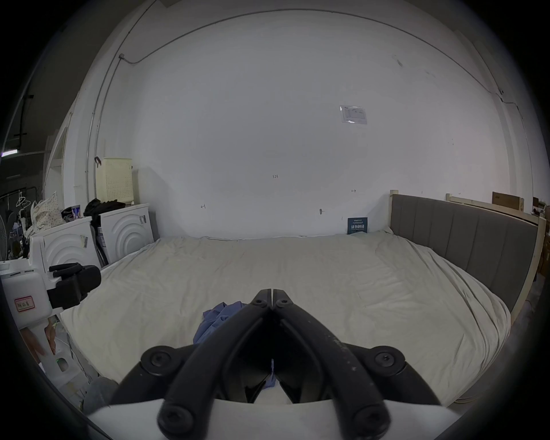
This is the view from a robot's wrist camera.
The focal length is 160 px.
The surface at (337, 241) appears at a camera distance of 1.02 m.
From the viewpoint of this photo, the surface at (168, 99) is 1.11 m away.
Looking at the surface at (326, 114) and the surface at (179, 235), what sits nearer the lens is the surface at (326, 114).
distance from the surface at (179, 235) to the surface at (337, 241) is roughly 1.39 m
Looking through the camera, the surface at (309, 100) is about 1.05 m away.
Straight-line distance, the surface at (326, 114) to the surface at (168, 99): 1.55 m.
Straight-line distance, the surface at (355, 112) to the surface at (309, 100): 0.39 m.
